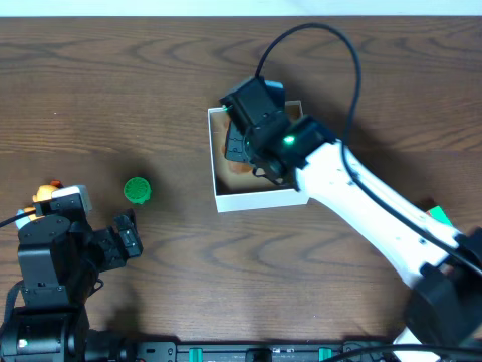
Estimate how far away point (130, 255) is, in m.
0.657
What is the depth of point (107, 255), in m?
0.633
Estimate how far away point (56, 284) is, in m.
0.501
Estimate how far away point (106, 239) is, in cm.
62.1
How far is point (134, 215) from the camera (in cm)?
70.4
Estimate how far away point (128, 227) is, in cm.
64.3
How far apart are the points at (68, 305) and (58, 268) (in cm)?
4.5
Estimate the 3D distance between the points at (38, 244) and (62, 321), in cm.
8.4
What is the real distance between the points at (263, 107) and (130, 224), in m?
0.246
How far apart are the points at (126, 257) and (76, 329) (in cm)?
16.4
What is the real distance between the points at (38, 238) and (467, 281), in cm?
45.7
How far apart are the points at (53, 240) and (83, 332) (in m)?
0.108
